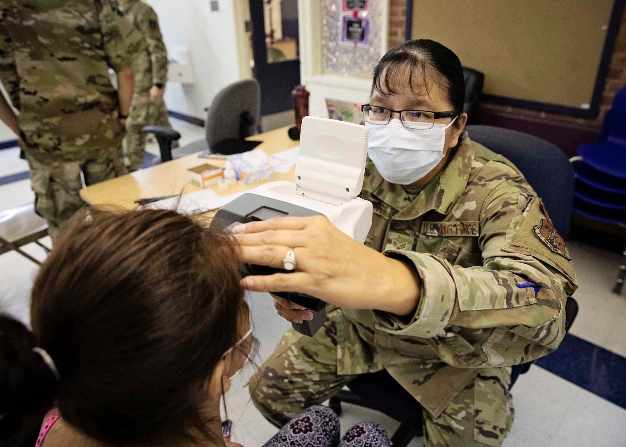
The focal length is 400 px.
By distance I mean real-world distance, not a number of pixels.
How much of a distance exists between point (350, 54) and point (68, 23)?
207cm

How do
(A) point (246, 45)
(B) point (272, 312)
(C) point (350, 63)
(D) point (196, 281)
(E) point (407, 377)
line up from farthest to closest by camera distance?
(A) point (246, 45), (C) point (350, 63), (B) point (272, 312), (E) point (407, 377), (D) point (196, 281)

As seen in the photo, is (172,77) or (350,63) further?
(172,77)

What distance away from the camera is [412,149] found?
108 centimetres

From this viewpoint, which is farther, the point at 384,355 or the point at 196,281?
the point at 384,355

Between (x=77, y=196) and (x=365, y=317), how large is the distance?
5.42 ft

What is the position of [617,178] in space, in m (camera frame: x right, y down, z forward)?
(1.48, -0.22, 1.95)

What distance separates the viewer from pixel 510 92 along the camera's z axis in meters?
2.66

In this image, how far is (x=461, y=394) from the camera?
1.04 m

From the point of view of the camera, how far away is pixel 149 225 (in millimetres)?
557

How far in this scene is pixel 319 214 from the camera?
64 cm

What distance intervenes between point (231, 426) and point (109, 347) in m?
0.61

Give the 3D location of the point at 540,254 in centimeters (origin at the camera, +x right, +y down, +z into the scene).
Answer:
(47, 6, 82)

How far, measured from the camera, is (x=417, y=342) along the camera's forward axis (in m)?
1.08

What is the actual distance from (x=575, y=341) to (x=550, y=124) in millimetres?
1367

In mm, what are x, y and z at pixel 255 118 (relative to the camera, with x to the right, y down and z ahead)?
(-355, -647, 2475)

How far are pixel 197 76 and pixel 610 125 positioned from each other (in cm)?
434

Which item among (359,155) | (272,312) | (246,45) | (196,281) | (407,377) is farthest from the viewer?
(246,45)

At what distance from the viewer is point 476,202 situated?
105cm

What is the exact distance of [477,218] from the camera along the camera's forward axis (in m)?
1.04

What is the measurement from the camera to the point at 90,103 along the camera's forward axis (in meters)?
1.92

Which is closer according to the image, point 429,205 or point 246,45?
point 429,205

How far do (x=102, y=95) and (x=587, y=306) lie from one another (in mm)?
2638
